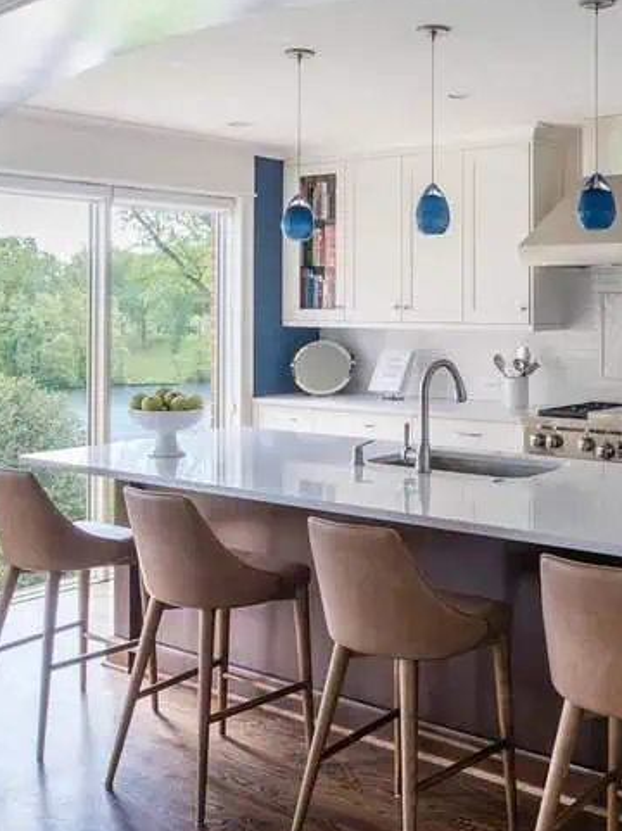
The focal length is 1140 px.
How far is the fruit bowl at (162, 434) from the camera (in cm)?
409.8
